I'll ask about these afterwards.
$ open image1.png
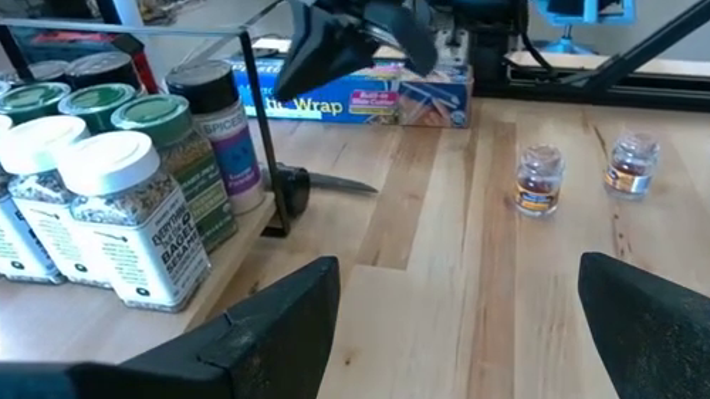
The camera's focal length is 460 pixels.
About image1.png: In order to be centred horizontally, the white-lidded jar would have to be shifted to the right.
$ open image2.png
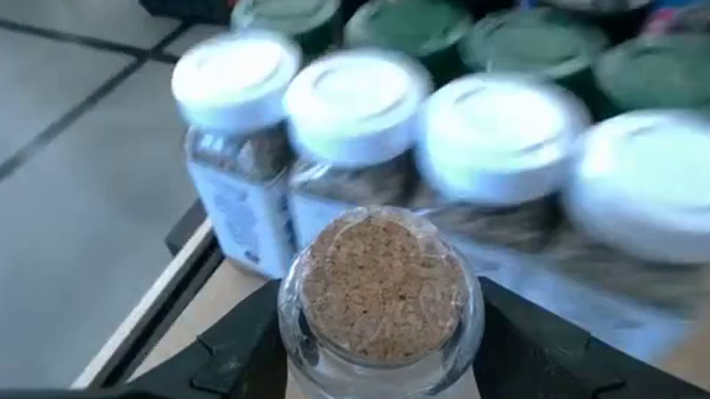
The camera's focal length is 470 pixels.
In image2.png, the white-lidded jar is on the right.
